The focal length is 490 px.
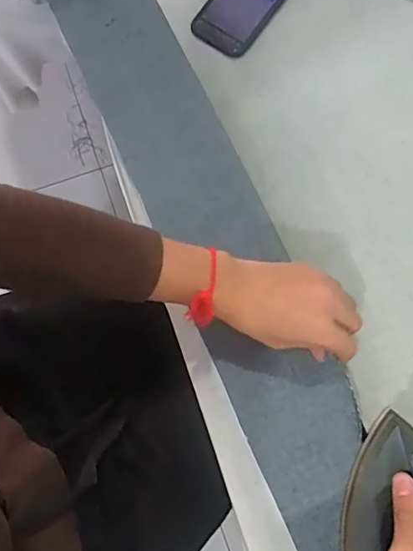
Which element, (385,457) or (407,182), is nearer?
(385,457)

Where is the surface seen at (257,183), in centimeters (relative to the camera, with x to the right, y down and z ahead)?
(6.0, -11.0, 57.1)

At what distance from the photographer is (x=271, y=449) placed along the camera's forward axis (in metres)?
0.52

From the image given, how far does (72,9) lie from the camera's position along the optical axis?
0.61 m

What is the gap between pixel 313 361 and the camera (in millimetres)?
527

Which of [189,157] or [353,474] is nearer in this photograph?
[353,474]

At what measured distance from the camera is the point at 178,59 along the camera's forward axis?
589 mm

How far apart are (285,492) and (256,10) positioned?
552 mm

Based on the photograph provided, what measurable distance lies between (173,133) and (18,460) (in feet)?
1.25

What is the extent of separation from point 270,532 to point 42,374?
290 mm

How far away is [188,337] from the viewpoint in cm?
54.1

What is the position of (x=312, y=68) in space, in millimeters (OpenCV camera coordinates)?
(131, -256, 587)

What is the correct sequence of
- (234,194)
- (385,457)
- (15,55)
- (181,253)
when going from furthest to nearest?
(15,55)
(234,194)
(385,457)
(181,253)

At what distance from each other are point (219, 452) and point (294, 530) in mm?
104

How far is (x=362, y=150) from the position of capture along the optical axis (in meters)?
0.57

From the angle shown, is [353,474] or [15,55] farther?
[15,55]

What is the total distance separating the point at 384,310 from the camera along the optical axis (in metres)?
0.53

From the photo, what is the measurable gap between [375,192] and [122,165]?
0.30m

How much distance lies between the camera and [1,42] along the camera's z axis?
69.8cm

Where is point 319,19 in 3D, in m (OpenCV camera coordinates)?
(0.144, -0.326, 0.599)

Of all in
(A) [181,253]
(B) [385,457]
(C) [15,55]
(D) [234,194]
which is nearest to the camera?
(A) [181,253]

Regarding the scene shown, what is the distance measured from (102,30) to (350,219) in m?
0.38

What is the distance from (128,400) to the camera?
574 millimetres
